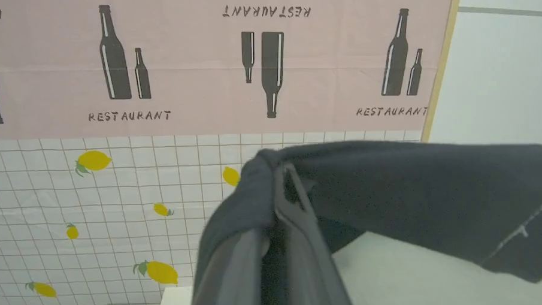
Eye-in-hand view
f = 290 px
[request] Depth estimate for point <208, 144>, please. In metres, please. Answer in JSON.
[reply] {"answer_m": 0.682}
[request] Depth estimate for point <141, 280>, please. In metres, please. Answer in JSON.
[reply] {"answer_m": 0.831}
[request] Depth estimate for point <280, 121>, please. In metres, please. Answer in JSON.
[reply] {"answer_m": 0.680}
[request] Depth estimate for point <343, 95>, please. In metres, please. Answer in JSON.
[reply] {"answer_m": 0.674}
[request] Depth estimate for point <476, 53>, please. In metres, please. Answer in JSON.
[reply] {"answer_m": 0.848}
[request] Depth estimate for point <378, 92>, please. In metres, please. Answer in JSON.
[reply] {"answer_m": 0.681}
